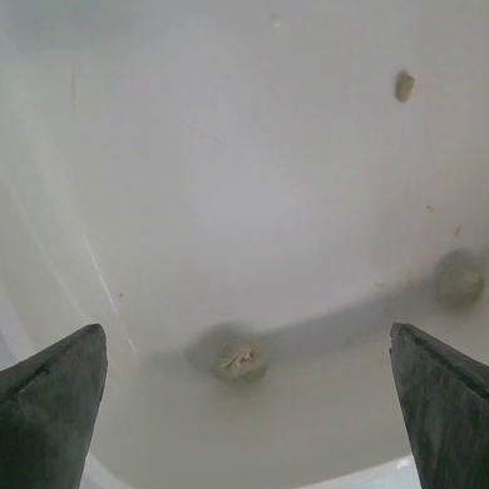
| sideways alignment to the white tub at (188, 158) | 0.034 meters left. |
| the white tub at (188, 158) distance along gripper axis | 0.148 meters. |
